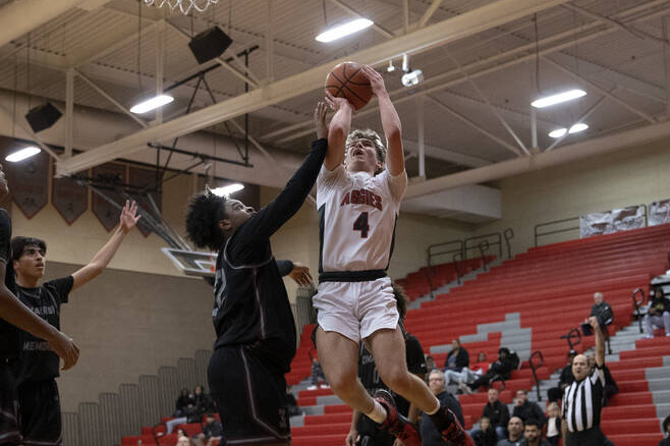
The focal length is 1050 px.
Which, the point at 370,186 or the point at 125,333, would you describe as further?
the point at 125,333

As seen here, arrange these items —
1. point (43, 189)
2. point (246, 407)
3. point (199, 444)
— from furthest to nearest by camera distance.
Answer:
point (43, 189) → point (199, 444) → point (246, 407)

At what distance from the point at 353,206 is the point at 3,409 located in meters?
2.03

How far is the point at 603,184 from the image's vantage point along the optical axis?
27232 millimetres

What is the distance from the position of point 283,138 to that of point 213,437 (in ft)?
29.1

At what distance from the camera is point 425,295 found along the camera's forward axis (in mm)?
26973

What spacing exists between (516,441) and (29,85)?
12.7m

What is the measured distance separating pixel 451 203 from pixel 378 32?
9237 millimetres

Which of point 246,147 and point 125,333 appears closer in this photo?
point 246,147

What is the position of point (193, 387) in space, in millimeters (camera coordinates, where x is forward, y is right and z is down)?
(25063, -3389, 3952)

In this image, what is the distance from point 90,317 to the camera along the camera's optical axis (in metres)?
24.3

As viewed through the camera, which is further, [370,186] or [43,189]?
[43,189]

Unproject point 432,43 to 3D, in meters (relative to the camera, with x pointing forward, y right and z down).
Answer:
(15.06, 1.38, -2.55)

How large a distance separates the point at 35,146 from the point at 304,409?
26.9ft

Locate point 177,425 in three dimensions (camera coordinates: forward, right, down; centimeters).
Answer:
(2226, -336, 432)

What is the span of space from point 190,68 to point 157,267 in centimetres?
624

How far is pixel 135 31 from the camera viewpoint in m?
18.9

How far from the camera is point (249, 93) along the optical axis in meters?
17.4

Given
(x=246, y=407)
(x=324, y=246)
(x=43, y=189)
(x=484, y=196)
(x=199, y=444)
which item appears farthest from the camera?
(x=484, y=196)

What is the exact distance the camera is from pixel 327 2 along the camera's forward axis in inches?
726

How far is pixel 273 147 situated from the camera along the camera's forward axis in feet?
85.0

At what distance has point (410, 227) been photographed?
95.2 ft

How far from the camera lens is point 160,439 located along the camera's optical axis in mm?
21455
